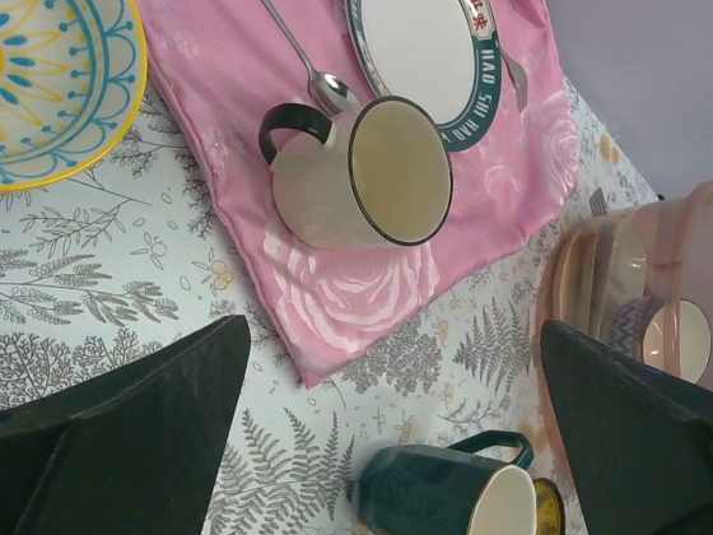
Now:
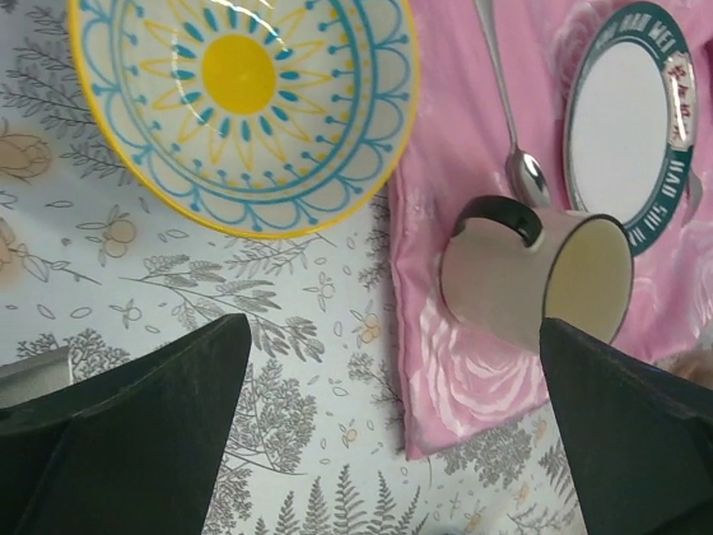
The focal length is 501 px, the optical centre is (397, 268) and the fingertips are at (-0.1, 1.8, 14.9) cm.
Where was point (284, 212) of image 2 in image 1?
[40, 163]
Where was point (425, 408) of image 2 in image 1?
[302, 332]
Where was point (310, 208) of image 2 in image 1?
[68, 154]
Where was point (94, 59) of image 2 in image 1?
out of view
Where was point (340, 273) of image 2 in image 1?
[166, 229]
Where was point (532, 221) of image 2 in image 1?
[317, 117]
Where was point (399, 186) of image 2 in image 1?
[189, 128]
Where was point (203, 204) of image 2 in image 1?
out of view
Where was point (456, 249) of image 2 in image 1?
[278, 176]
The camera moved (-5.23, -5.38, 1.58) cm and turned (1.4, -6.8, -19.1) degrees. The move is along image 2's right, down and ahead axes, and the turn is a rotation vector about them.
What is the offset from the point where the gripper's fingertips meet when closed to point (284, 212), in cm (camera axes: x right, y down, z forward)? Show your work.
In image 1: (40, 163)
Lens distortion: small
With the camera's turn undone = (40, 163) rotated by (-1.4, 6.8, 19.1) degrees = (171, 89)
Shift in y = 89 − 212 = -123 px
Pixels from centre = 89 − 268 = -179 px
Depth = (focal length × move down − pixels from centre × move ahead) / shift = (501 × (-5.38) − (-179) × 1.58) / (-123) = (-2695.38 − (-282.82)) / (-123) = -2412.56 / (-123) = 19.6 cm
Right of the camera = (x − centre x) × depth / focal length = (284 − 397) × 19.6 / 501 = -4.4 cm
Down from the camera = (y − centre y) × depth / focal length = (212 − 268) × 19.6 / 501 = -2.2 cm
From the fingertips = (right, down, depth) − fingertips = (-4.4, -2.2, 19.6) − (-0.1, 1.8, 14.9) = (-4.3, -4.0, 4.7) cm
If I closed now, would that point be between the fingertips? no
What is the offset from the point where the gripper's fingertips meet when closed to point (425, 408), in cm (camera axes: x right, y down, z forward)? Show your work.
In image 1: (302, 332)
Lens distortion: small
With the camera's turn undone = (302, 332) rotated by (-1.4, 6.8, 19.1) degrees = (344, 319)
Shift in y = 319 − 408 = -89 px
Pixels from centre = 319 − 268 = 51 px
Depth = (focal length × move down − pixels from centre × move ahead) / shift = (501 × (-5.38) − 51 × 1.58) / (-89) = (-2695.38 − 80.58) / (-89) = -2775.96 / (-89) = 31.2 cm
Right of the camera = (x − centre x) × depth / focal length = (425 − 397) × 31.2 / 501 = 1.7 cm
Down from the camera = (y − centre y) × depth / focal length = (408 − 268) × 31.2 / 501 = 8.7 cm
From the fingertips = (right, down, depth) − fingertips = (1.7, 8.7, 31.2) − (-0.1, 1.8, 14.9) = (1.8, 6.9, 16.3) cm
If I closed now, would that point be between the fingertips? no
